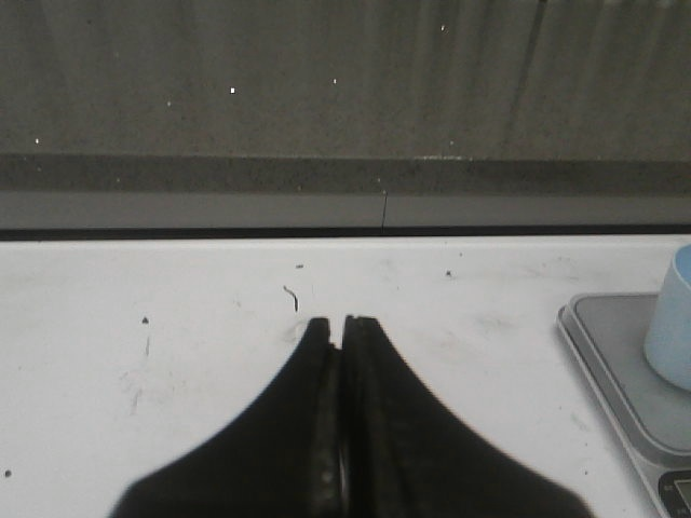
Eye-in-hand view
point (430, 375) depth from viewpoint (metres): 0.416
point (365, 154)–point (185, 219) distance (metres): 0.192
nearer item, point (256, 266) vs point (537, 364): point (537, 364)
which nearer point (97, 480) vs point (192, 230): point (97, 480)
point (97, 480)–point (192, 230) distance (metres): 0.262
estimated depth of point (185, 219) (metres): 0.532
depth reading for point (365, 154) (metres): 0.511
